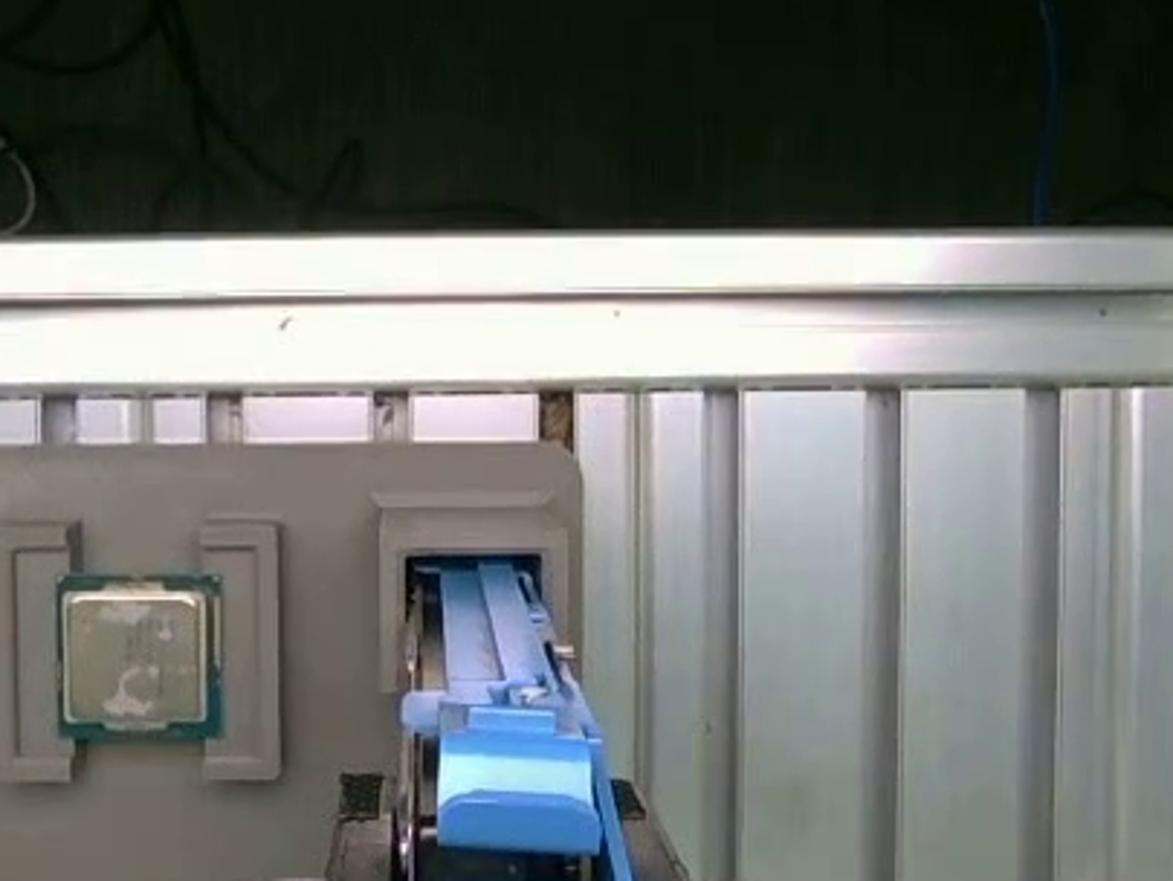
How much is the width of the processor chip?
About 3.4 cm.
